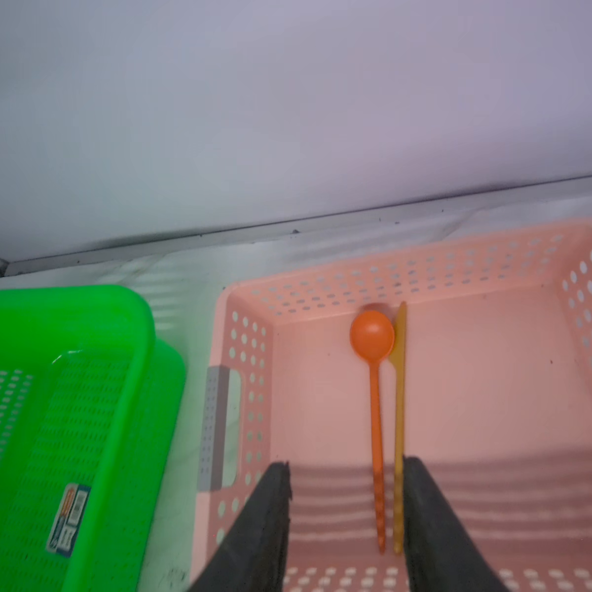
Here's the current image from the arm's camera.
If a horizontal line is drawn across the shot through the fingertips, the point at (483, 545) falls below it.
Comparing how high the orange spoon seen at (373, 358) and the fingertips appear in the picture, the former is higher.
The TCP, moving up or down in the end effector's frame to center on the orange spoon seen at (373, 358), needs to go 10.1 cm down.
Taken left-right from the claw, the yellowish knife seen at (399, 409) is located 5.2 cm right.
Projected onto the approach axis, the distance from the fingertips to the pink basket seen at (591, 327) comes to 14.0 cm.
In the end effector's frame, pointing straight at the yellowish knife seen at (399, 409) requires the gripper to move down.
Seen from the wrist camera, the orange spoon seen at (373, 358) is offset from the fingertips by 3.2 cm right.
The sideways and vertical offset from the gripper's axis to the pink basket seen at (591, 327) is 18.6 cm right and 4.7 cm down.
